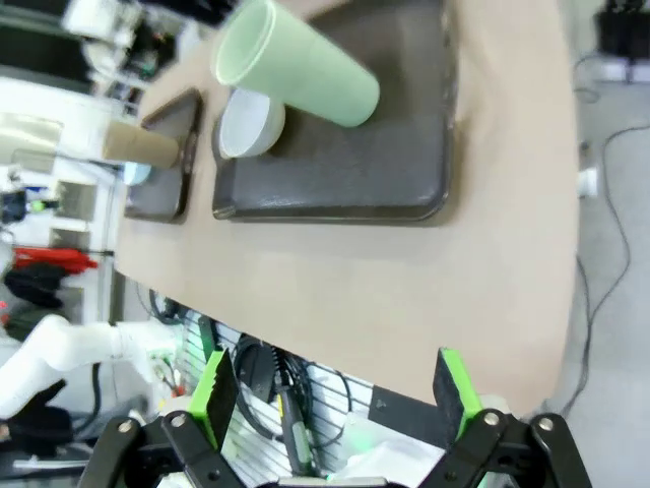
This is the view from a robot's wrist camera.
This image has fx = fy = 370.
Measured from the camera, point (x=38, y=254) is 10.0 feet away.
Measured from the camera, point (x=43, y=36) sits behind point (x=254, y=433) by 6.2 feet.
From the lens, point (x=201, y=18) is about 6.9 feet away.
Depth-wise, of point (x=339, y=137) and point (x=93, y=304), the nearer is point (x=339, y=137).
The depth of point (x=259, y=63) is 0.9 feet.
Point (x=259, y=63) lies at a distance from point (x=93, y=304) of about 14.4 feet.
